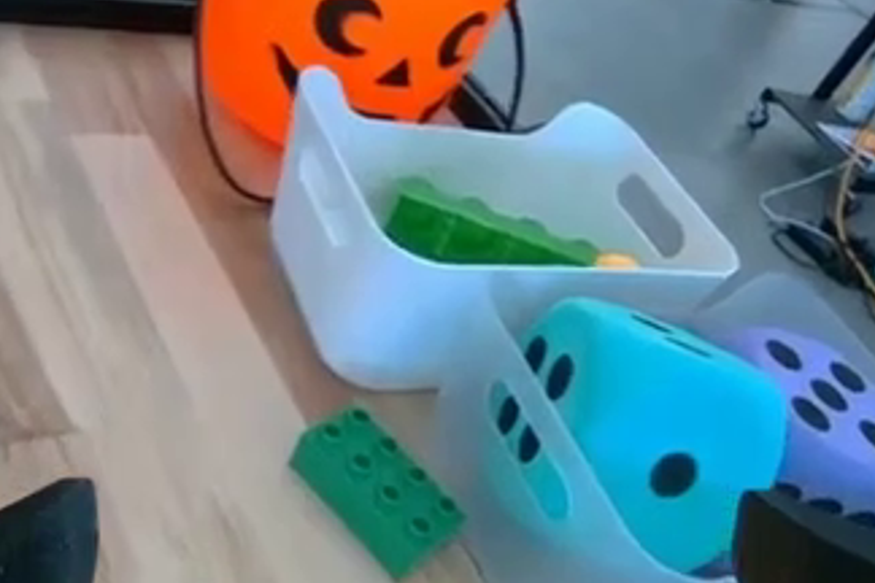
**How far is the teal die at pixel (671, 408) in front of your fingers, counting only the gripper's forward direction? (in millimetres) Roughly is fine.**
175

**Gripper needs to go left or right to reach the teal die at pixel (671, 408)?**
right

**What's the along-axis gap between the gripper tips and the green brick at pixel (352, 462)? (in millimetres) Roughly is fine.**
200

**Do you know how far the fingertips are from the white bin at pixel (382, 300)? (in millimetres) Roughly is fine.**
245

